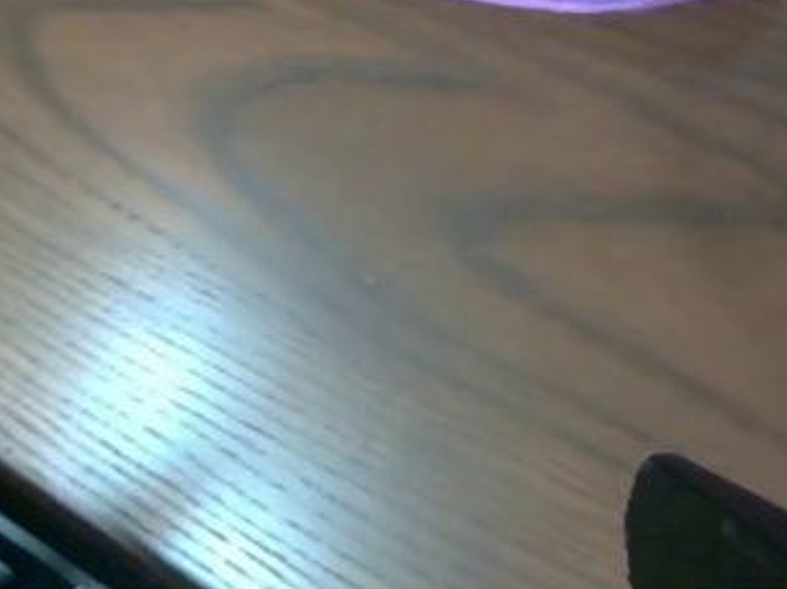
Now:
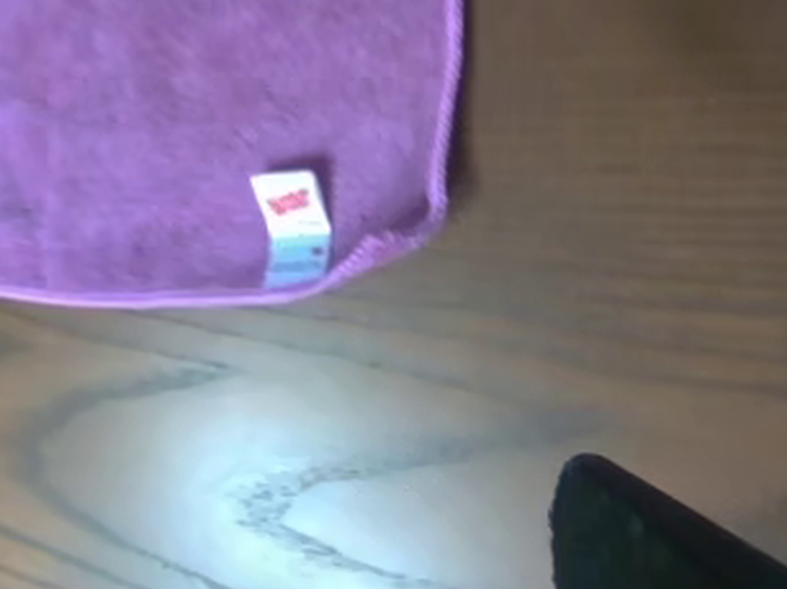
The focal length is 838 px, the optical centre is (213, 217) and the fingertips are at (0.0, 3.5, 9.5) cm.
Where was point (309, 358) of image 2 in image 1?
[572, 88]
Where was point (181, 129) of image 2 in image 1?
out of view
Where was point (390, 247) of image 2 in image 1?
out of view
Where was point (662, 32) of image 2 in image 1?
out of view
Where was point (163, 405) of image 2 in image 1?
[388, 97]
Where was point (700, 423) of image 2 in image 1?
out of view
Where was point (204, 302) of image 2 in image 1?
out of view
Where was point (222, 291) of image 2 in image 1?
out of view
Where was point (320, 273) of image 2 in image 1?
out of view
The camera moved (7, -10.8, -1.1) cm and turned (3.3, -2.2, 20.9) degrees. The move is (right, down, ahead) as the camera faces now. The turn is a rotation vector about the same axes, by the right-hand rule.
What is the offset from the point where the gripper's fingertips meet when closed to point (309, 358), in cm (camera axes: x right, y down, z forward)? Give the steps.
Match in image 1: (572, 88)
Lens distortion: small
With the camera's turn undone = (572, 88) rotated by (-3.3, 2.2, -20.9) degrees = (544, 9)
Shift in y = 9 - 358 = -349 px
Pixels from centre = 9 - 217 = -208 px
Depth = (focal length * move down - pixels from centre * move ahead) / shift = (838 * (-10.8) - (-208) * (-1.1)) / (-349) = (-9050.4 - 228.8) / (-349) = -9279.2 / (-349) = 26.6 cm
Right of the camera = (x - centre x) * depth / focal length = (309 - 213) * 26.6 / 838 = 3.0 cm
Down from the camera = (y - centre y) * depth / focal length = (358 - 217) * 26.6 / 838 = 4.5 cm
From the fingertips = (right, down, depth) - fingertips = (3.0, 4.5, 26.6) - (0.0, 3.5, 9.5) = (3.0, 1.0, 17.1) cm
Would the fingertips close on that exact spot? no
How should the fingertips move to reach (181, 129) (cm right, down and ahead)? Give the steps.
Match in image 1: out of view, so can't triangulate
Depth by eye ≈ 27.4 cm
Right of the camera = (x - centre x) * depth / focal length = (181 - 213) * 27.4 / 838 = -1.0 cm
Down from the camera = (y - centre y) * depth / focal length = (129 - 217) * 27.4 / 838 = -2.9 cm
From the fingertips = (right, down, depth) - fingertips = (-1.0, -2.9, 27.4) - (0.0, 3.5, 9.5) = (-1.0, -6.4, 17.9) cm
Would the fingertips close on that exact spot? no
